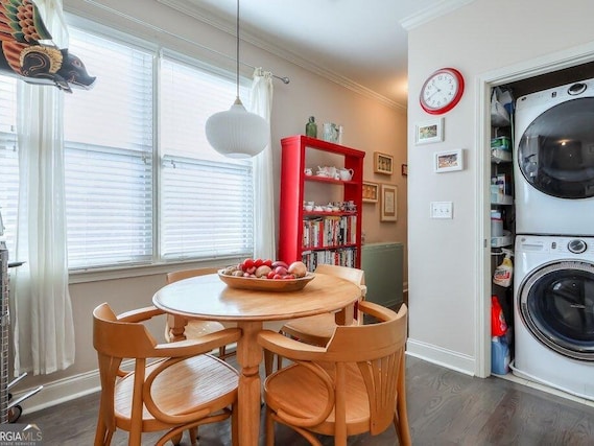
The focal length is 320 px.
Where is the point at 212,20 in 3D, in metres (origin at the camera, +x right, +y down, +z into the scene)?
(-0.66, -1.60, 2.57)

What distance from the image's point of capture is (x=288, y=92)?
313cm

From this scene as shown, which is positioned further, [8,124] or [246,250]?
[246,250]

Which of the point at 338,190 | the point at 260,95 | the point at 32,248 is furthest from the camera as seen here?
the point at 338,190

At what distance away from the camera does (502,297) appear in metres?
2.47

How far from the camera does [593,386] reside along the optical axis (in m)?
1.82

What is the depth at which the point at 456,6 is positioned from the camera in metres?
2.30

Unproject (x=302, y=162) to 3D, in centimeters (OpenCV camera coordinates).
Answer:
(5, -53, 282)

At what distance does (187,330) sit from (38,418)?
2.95 feet

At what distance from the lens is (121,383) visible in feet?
4.32

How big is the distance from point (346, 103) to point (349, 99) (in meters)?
0.09

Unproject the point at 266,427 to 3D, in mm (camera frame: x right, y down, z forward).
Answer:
(-118, 814, 1284)

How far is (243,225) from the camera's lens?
9.45 ft

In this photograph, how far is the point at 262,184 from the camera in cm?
277

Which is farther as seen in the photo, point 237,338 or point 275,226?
point 275,226

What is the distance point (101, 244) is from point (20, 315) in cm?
54

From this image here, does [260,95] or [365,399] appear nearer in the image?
[365,399]

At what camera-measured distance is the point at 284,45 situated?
9.75 feet

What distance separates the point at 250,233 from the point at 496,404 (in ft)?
7.08

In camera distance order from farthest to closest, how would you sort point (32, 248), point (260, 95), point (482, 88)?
point (260, 95) > point (482, 88) > point (32, 248)

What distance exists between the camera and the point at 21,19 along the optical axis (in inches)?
66.5

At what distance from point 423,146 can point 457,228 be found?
27.6 inches

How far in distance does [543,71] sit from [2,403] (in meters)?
3.40
